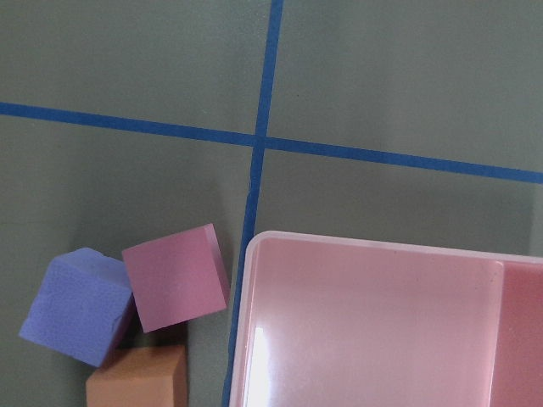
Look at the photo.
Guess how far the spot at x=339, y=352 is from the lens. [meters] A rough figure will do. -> Close to 0.34m.
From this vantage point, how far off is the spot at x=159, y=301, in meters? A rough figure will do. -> Approximately 0.27m.
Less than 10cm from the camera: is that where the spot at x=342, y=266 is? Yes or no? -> no
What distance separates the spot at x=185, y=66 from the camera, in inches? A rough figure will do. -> Around 13in.
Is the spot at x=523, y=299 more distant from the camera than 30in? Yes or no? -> no
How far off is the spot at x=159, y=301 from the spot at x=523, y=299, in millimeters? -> Best guess: 296mm.
